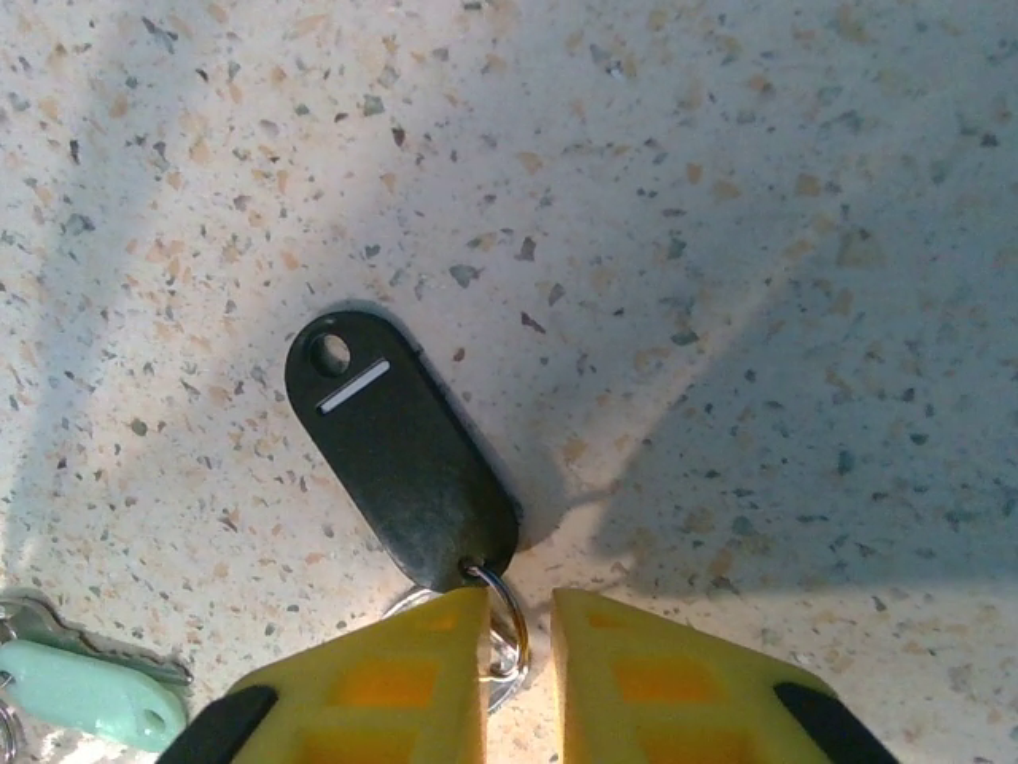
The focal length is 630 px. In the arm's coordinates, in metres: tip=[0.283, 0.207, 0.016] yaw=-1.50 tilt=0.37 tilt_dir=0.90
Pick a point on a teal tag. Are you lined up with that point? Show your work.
Teal tag: at (88, 688)
Going straight down, the gripper lands at: (529, 600)
Offset right in the image ≈ -0.099 m
Offset up in the image ≈ -0.036 m
Image right, in the arm's axes = (cos(yaw), sin(yaw)) = (cos(-1.50), sin(-1.50)) = (0.071, -0.997)
Image up, in the arm's axes = (-sin(yaw), cos(yaw)) = (0.997, 0.071)
Move = offset right * image right + offset up * image up = -0.099 * (0.071, -0.997) + (-0.036) * (0.997, 0.071) = (-0.043, 0.096) m
Target = tip + move = (0.283, 0.207) + (-0.043, 0.096) = (0.240, 0.303) m
Length of the move = sqrt((-0.043)^2 + 0.096^2) = 0.105 m
Lined up (within 0.02 m)? 0.105 >= 0.02, so no
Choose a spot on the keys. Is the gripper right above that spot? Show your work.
Keys: at (401, 454)
Going straight down, the gripper lands at: (529, 600)
Offset right in the image ≈ -0.020 m
Offset up in the image ≈ 0.024 m
Image right, in the arm's axes = (cos(yaw), sin(yaw)) = (cos(-1.50), sin(-1.50)) = (0.071, -0.997)
Image up, in the arm's axes = (-sin(yaw), cos(yaw)) = (0.997, 0.071)
Move = offset right * image right + offset up * image up = -0.020 * (0.071, -0.997) + 0.024 * (0.997, 0.071) = (0.023, 0.022) m
Target = tip + move = (0.283, 0.207) + (0.023, 0.022) = (0.306, 0.229) m
Length of the move = sqrt(0.023^2 + 0.022^2) = 0.032 m
Lined up (within 0.02 m)? 0.032 >= 0.02, so no
